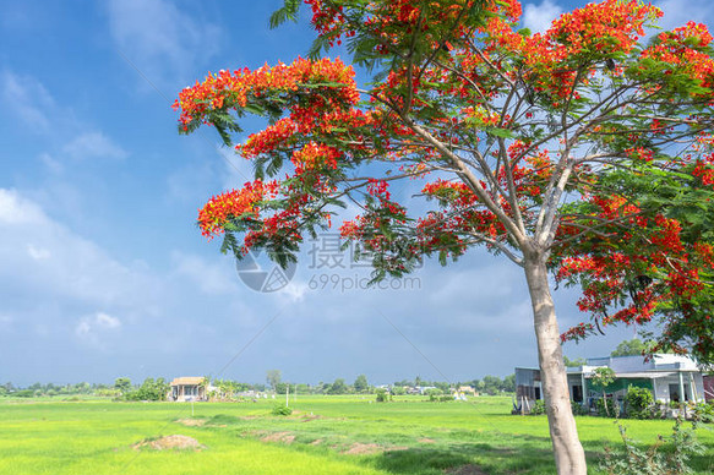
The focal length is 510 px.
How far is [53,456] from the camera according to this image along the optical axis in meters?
22.7

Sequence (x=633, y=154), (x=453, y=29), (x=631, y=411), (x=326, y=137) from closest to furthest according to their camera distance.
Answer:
1. (x=453, y=29)
2. (x=326, y=137)
3. (x=633, y=154)
4. (x=631, y=411)

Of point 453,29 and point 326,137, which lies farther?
point 326,137

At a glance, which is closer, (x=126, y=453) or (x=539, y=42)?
(x=539, y=42)

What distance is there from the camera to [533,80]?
7576 mm

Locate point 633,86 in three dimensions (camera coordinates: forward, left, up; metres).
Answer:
(7.50, -3.84, 2.09)

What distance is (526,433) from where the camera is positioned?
29513mm

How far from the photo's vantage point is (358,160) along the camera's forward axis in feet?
25.1

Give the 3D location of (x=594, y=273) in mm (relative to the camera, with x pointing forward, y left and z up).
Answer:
(10844, -4875, -766)

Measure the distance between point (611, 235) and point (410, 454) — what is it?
44.8 feet

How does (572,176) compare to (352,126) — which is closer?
(352,126)

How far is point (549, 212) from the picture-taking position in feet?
25.4

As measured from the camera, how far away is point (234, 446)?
2574 centimetres

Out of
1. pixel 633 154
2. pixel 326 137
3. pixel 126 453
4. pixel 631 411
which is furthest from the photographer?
pixel 631 411

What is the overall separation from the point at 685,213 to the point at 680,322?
1046cm

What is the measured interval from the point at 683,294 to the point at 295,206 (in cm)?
620

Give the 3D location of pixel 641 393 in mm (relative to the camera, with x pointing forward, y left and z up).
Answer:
(44914, -24347, -13517)

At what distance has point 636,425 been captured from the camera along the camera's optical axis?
115 feet

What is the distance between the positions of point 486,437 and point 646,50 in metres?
23.5

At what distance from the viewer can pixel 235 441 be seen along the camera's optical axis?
28.2 metres

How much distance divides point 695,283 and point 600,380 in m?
46.5

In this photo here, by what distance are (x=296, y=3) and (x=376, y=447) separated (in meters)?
20.6

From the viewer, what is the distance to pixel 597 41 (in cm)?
645
